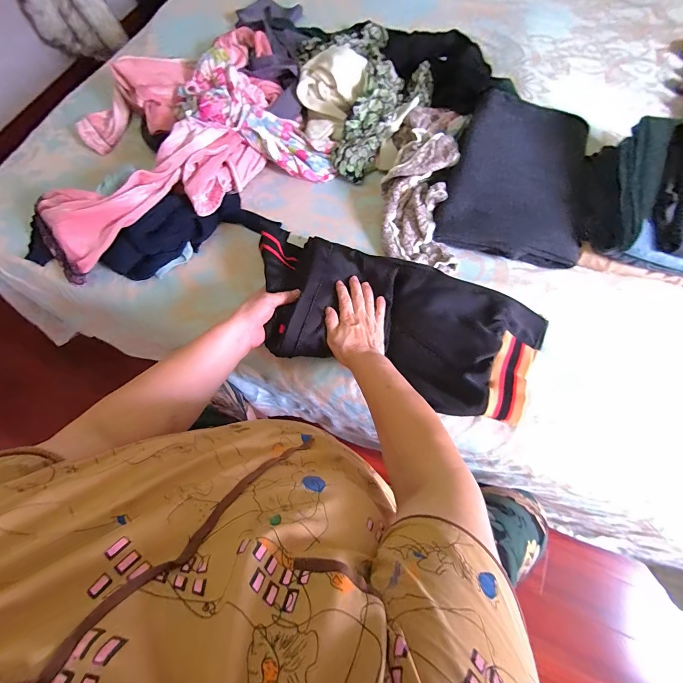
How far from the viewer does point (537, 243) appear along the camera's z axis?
0.577 metres

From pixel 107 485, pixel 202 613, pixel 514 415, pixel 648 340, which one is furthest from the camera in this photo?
pixel 648 340

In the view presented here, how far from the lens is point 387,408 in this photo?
40.6cm

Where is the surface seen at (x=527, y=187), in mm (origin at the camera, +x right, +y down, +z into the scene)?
(351, -291, 607)

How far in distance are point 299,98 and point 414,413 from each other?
29.34 inches

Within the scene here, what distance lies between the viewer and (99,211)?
581 mm

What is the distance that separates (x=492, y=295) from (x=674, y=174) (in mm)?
323

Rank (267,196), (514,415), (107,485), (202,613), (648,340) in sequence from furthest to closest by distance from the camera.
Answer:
1. (267,196)
2. (648,340)
3. (514,415)
4. (107,485)
5. (202,613)

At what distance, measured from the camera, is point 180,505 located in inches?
8.72

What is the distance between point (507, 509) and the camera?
555mm

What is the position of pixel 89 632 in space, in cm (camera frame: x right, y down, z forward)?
(-11.1, 12.9, 14.2)

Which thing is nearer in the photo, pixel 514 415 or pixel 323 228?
pixel 514 415

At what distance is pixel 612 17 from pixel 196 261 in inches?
50.98

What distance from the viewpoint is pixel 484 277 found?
0.596 meters

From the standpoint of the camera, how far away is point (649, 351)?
568 millimetres

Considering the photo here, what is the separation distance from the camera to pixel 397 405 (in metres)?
0.400

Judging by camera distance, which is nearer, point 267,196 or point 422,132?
point 422,132

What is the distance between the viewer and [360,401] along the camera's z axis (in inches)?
21.90

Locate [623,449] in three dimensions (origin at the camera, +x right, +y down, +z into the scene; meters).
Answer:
(0.439, 0.168, 0.500)

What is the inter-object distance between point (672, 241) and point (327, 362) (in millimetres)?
574

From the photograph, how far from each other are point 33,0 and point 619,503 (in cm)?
282.0

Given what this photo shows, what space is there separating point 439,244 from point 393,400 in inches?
14.27

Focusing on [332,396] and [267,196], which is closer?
[332,396]
